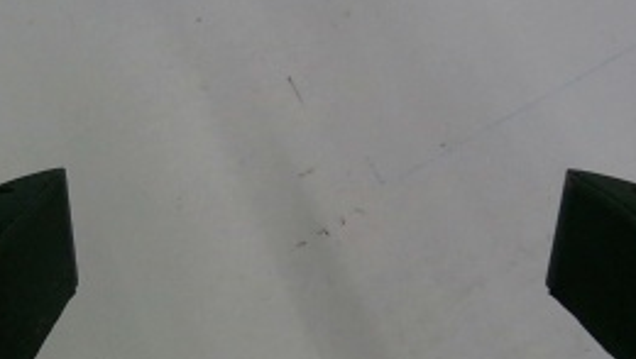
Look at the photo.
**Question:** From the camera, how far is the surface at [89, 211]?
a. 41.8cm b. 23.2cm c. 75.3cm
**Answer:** b

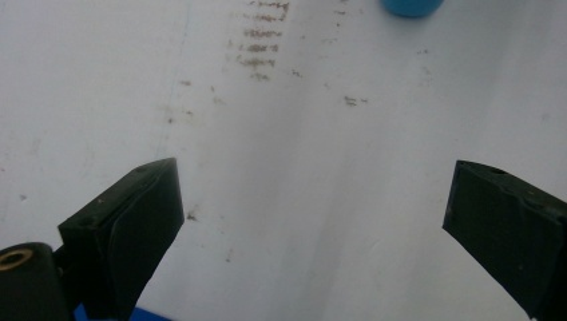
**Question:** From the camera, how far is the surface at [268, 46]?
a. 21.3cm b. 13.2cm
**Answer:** a

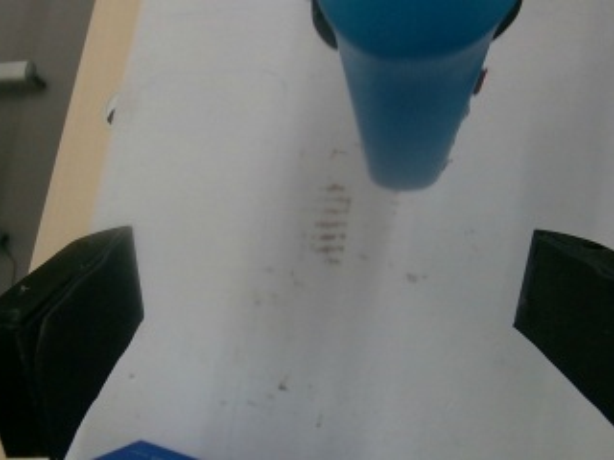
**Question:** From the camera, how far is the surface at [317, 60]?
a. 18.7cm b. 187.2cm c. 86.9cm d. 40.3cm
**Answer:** d

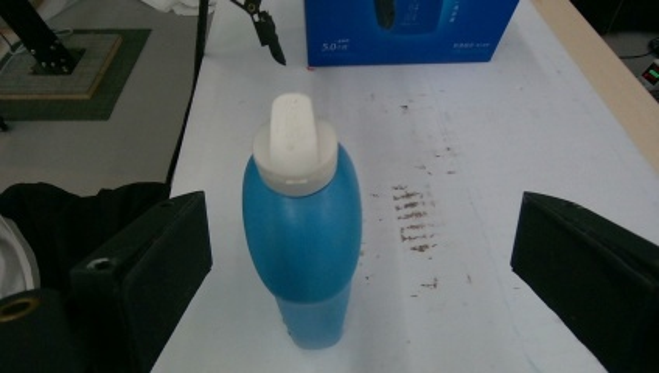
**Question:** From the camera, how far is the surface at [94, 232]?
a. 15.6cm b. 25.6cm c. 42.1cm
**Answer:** c

